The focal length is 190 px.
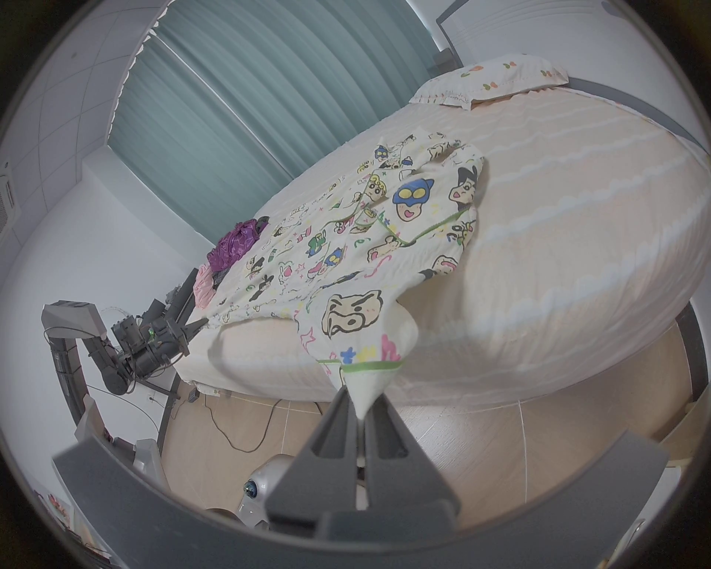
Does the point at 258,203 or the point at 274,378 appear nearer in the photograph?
the point at 274,378

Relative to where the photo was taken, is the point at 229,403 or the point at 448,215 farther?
the point at 229,403

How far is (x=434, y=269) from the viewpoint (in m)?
0.14

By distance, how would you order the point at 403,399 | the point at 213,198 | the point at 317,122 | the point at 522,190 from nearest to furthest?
the point at 522,190, the point at 403,399, the point at 317,122, the point at 213,198

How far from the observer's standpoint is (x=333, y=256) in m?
0.27

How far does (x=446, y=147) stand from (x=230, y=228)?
2552 mm

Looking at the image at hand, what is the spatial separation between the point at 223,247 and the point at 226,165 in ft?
4.63

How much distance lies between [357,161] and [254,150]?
4.943ft

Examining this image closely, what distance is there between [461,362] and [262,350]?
269 millimetres

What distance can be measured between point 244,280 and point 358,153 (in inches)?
24.30

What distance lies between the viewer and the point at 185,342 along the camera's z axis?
0.32 metres

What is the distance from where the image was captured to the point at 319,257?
302 millimetres

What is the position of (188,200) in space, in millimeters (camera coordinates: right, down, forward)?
(-2004, -1011, 1734)

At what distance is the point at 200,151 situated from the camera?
1.33 m

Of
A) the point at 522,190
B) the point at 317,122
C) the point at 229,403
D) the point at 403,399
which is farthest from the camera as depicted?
the point at 317,122

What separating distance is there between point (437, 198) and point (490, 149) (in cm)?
16.4

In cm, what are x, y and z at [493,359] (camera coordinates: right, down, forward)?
(12.1, 6.4, 13.8)

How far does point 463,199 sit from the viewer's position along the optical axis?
6.87 inches

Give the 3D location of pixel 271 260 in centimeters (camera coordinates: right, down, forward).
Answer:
(-19.7, -5.8, 42.6)

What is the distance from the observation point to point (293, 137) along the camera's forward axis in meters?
1.35

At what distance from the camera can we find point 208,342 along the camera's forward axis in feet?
1.43

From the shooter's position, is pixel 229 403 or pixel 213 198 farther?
pixel 213 198

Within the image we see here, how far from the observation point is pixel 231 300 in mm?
408
